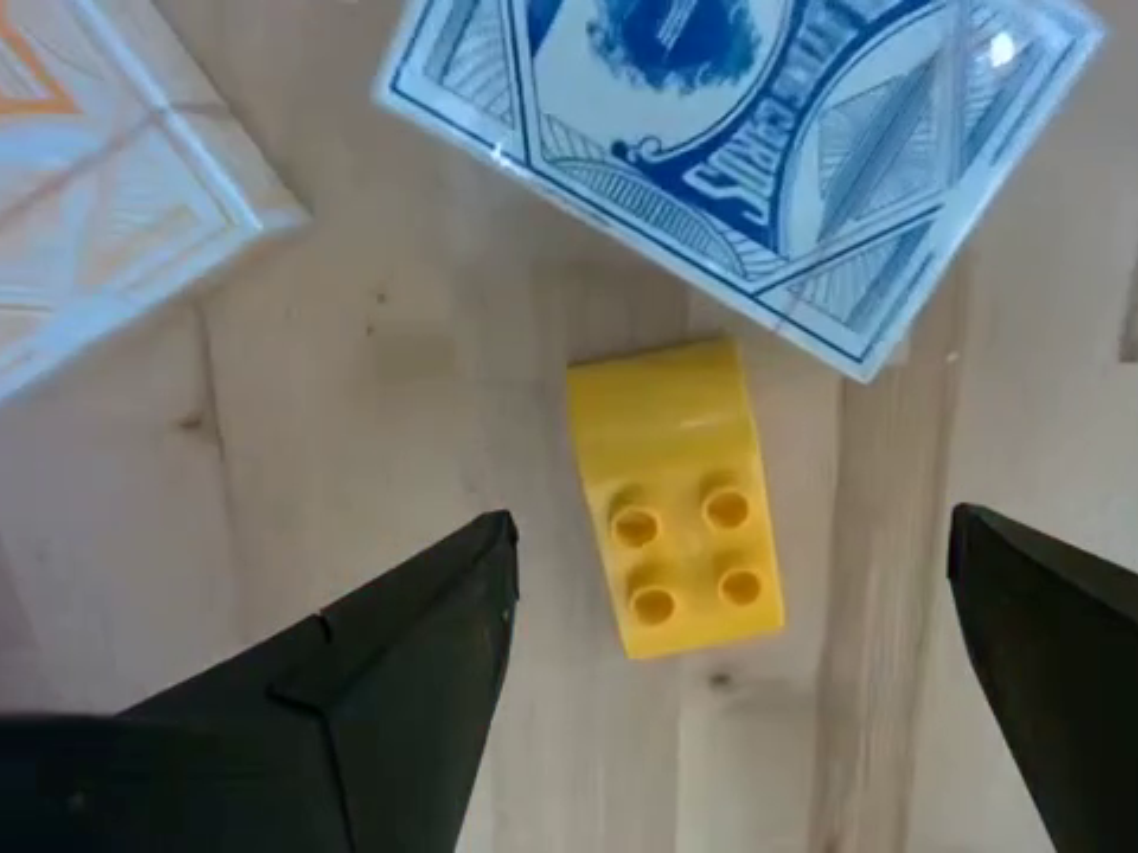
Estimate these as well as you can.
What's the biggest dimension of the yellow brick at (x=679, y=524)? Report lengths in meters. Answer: Maybe 0.059 meters.
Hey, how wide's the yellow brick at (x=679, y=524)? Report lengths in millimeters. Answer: Close to 33 millimeters.
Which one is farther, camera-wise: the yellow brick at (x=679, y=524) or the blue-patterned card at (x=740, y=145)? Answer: My answer is the yellow brick.
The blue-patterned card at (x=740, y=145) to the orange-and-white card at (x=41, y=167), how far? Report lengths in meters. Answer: About 0.113 meters.
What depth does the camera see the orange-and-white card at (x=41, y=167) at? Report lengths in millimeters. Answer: Roughly 123 millimeters from the viewpoint.
